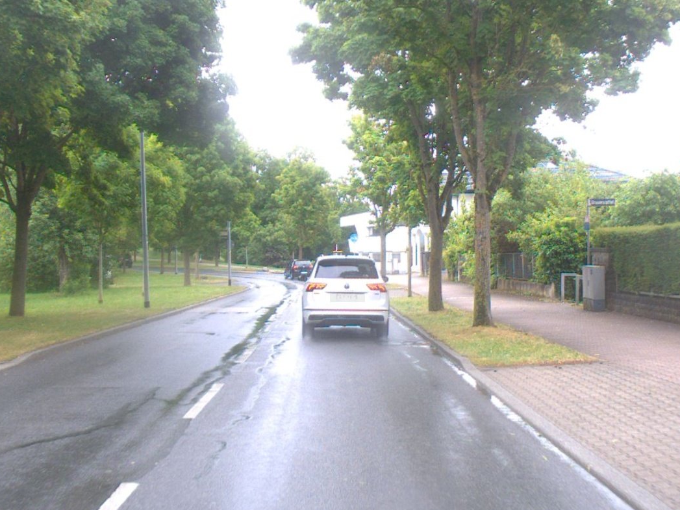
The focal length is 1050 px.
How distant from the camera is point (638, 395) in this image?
11068 millimetres

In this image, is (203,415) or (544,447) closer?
(544,447)

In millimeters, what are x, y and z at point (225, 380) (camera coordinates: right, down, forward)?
(-1461, 1528, 13410)

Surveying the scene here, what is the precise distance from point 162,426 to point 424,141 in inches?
788

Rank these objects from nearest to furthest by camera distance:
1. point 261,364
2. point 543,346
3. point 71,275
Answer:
point 261,364
point 543,346
point 71,275

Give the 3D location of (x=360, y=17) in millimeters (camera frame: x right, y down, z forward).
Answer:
(375, -4149, 19285)

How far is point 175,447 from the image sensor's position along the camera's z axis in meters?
8.64

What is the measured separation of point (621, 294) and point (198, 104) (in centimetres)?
1199

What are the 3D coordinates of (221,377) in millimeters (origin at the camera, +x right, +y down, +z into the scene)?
(-1541, 1510, 13653)

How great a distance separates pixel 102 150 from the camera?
31.9 metres

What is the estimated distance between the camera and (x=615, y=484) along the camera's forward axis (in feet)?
23.4

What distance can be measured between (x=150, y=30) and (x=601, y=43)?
1147 cm

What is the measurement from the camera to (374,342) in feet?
64.6

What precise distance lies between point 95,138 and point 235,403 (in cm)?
2164

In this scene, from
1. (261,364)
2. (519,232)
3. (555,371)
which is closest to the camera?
(555,371)

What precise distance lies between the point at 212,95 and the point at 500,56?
8395mm

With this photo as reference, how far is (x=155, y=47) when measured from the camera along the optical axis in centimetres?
2517

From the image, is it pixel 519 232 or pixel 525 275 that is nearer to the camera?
pixel 519 232

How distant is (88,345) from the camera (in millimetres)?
18593

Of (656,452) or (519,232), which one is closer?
(656,452)

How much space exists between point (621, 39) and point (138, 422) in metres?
15.6

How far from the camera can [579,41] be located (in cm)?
1924

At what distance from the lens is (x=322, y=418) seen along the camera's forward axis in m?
10.4
